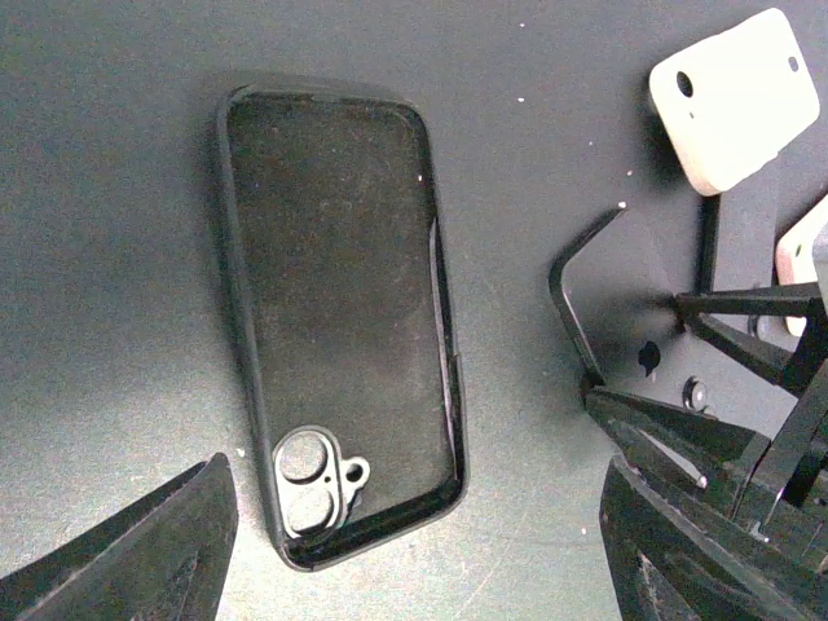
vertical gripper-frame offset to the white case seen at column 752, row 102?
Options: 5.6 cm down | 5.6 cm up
5.6 cm up
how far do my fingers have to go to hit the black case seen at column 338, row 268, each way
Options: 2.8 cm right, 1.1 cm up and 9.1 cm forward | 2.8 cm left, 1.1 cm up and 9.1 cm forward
2.8 cm left, 1.1 cm up and 9.1 cm forward
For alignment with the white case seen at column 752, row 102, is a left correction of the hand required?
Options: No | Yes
No
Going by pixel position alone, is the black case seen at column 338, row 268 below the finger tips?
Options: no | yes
no
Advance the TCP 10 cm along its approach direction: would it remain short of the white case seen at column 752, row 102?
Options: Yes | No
Yes
